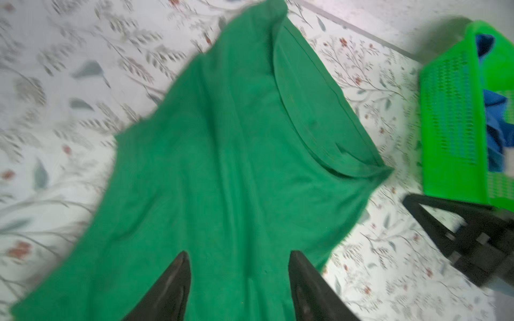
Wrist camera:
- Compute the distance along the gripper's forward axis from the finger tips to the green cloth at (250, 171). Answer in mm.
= 160
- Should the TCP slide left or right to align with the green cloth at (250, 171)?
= right
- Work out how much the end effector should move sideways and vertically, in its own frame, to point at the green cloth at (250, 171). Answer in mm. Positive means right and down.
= [15, 41]
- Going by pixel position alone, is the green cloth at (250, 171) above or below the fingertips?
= above
